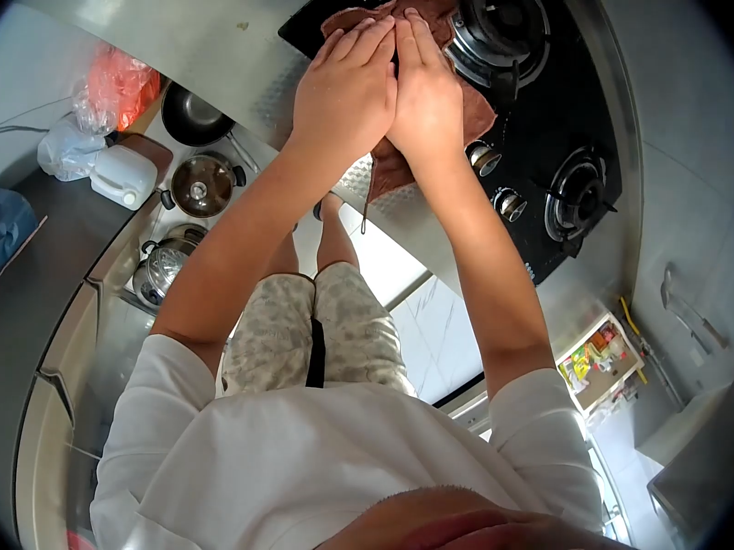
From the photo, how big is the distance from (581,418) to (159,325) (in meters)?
0.478

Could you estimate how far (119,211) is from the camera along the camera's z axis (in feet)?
2.022

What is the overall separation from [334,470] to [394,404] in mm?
111

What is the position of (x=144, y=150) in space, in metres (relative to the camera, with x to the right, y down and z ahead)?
(-0.853, -0.481, 0.760)

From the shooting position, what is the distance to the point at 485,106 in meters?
0.309

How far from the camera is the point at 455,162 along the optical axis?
256mm

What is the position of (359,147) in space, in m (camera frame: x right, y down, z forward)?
(-0.006, -0.115, 0.237)

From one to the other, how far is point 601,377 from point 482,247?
135.5 cm

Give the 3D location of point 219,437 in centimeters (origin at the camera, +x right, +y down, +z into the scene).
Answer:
(-12.1, 13.6, 18.4)

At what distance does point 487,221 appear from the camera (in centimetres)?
27.2

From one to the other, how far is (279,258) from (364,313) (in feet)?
1.418

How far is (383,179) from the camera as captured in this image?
36.1 centimetres

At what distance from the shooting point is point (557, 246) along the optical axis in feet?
1.753

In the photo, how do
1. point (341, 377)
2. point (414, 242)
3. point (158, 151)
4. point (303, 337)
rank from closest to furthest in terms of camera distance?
point (414, 242) < point (341, 377) < point (303, 337) < point (158, 151)

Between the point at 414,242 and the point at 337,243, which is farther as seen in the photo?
the point at 337,243

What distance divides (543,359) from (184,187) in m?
1.166

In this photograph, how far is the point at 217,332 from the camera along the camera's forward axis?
272 mm

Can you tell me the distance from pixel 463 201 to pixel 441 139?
2.58 inches

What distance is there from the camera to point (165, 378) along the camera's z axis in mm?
197

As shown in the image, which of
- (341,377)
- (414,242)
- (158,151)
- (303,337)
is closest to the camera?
(414,242)

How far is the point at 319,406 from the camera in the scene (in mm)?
232
